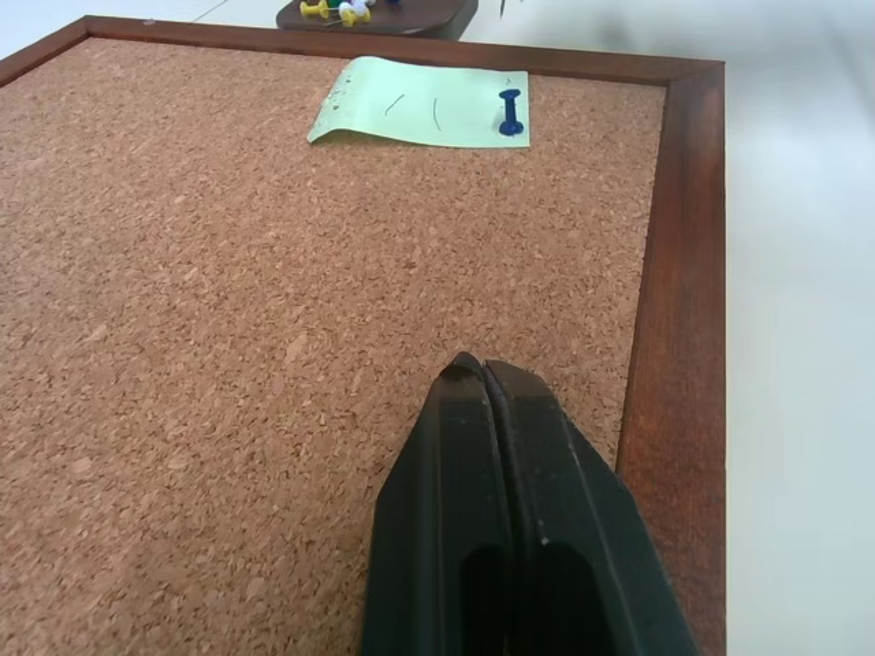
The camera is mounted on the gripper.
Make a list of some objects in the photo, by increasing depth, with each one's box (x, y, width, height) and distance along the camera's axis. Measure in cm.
framed cork board: [0, 16, 725, 639]; 12.2 cm
blue push pin: [499, 89, 25, 48]; 17.2 cm
green paper note: [308, 56, 221, 92]; 18.5 cm

